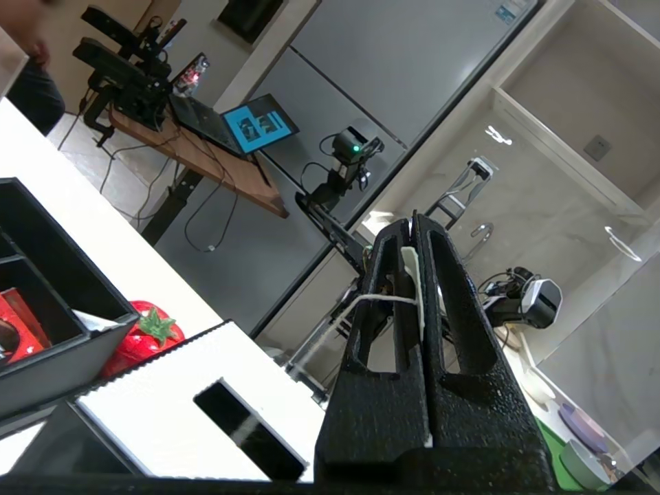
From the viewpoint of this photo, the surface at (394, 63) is 162 cm away.
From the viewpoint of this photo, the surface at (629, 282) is 135 cm away.
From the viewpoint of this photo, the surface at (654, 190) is 166 cm away.
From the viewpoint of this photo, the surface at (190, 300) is 56 cm away.
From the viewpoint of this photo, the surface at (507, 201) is 195 cm away.
